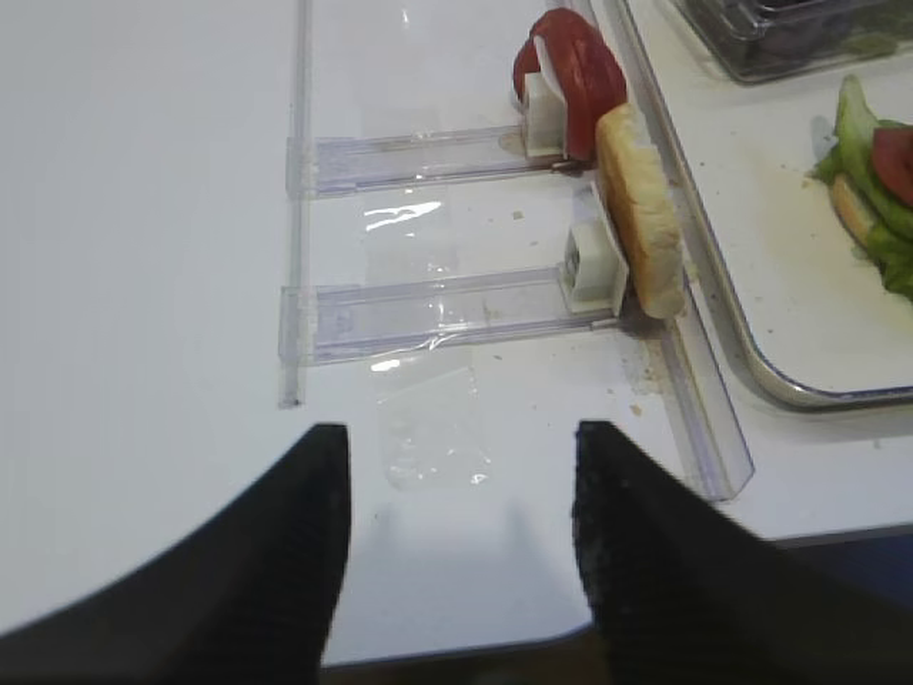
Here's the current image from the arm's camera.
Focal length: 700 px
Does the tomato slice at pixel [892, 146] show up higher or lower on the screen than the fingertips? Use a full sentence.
In the image, the tomato slice at pixel [892, 146] appears higher than the fingertips.
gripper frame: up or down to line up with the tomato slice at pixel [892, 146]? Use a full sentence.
In the gripper's own frame, pointing straight at the tomato slice at pixel [892, 146] requires the gripper to move up.
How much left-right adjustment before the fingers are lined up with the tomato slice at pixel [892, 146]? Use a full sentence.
For the fingers to line up with the tomato slice at pixel [892, 146], the hand should shift 20.0 centimetres right.
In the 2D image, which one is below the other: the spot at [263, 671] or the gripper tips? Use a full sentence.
The spot at [263, 671] appears below the gripper tips in the 2D image.
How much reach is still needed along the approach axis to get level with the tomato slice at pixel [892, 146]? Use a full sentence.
The approach-axis offset between the TCP and the tomato slice at pixel [892, 146] is 22.4 centimetres.
